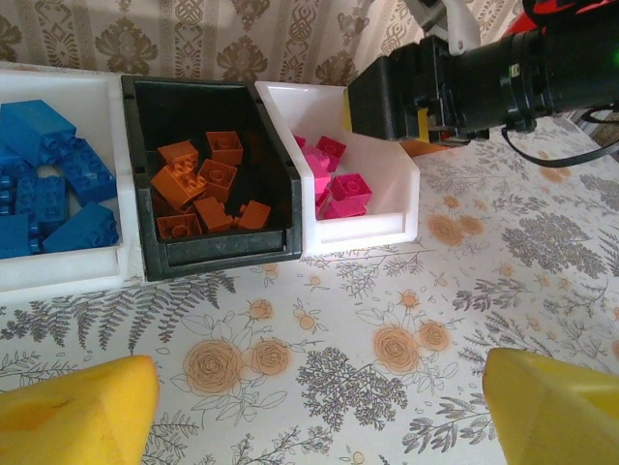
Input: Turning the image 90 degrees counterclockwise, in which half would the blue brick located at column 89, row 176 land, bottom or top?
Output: bottom
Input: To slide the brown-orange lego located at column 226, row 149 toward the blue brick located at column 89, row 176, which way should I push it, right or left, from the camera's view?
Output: left
